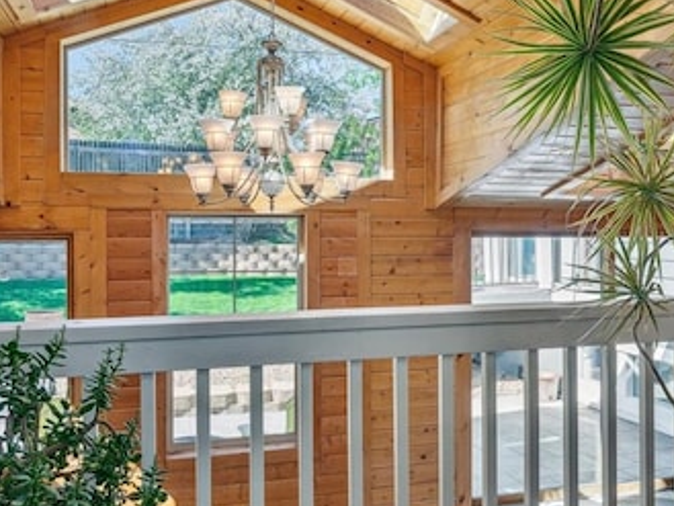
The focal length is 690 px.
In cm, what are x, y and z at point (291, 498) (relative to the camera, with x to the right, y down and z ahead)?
(-32, 177, 508)

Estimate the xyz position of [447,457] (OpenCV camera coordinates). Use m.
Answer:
(0.30, 0.55, 1.87)

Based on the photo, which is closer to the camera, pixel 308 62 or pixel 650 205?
pixel 650 205

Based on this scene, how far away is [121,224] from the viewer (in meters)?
4.77

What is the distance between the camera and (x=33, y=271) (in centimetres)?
473

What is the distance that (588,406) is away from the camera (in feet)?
18.3

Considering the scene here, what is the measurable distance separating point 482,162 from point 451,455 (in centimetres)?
289

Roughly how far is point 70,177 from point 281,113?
199 cm

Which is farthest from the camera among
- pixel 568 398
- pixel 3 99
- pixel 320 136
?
pixel 3 99

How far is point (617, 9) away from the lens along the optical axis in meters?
1.37

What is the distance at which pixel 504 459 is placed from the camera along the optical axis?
5.42 metres

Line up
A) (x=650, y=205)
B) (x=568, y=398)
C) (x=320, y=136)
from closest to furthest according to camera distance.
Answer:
(x=650, y=205) → (x=568, y=398) → (x=320, y=136)

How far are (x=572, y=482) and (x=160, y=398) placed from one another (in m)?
3.45

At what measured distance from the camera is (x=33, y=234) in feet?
15.3

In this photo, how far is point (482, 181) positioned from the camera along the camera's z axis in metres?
4.60

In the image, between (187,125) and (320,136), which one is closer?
(320,136)

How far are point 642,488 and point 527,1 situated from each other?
54.5 inches

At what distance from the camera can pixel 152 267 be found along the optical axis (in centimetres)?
480

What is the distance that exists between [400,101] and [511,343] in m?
3.55

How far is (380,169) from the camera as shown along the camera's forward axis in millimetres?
5218

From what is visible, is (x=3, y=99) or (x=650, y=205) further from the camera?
(x=3, y=99)

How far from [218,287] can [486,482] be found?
3380mm

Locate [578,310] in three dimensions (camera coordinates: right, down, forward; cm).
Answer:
(64, 15, 182)
